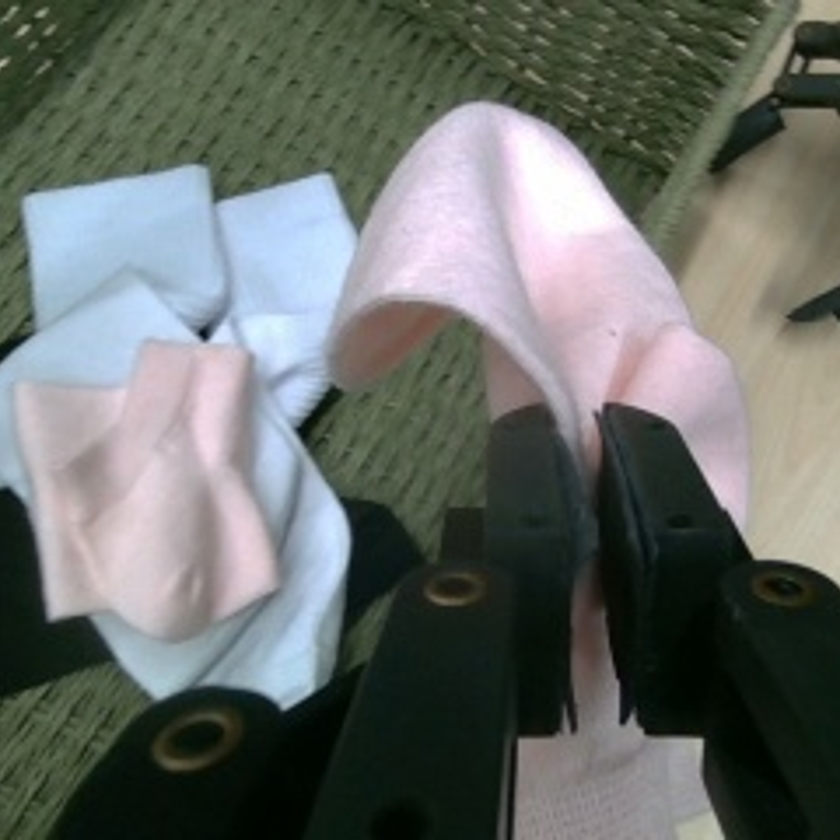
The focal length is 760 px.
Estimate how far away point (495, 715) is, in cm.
5.6
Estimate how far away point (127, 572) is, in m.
0.22
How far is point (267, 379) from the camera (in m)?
0.27
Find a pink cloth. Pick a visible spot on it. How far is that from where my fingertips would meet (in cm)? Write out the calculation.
Where the fingertips would meet: at (573, 463), depth: about 11.2 cm
Pink cloth: at (152, 530), depth: about 22.4 cm
Ahead = object depth - fingertip depth = 22.4 - 11.2 = 11.2 cm
Right of the fingertips: about -11.4 cm
Down from the fingertips: about 2.6 cm
Distance = sqrt(ahead^2 + right^2 + down^2) = sqrt(11.2^2 + (-11.4)^2 + 2.6^2) = 16.2 cm
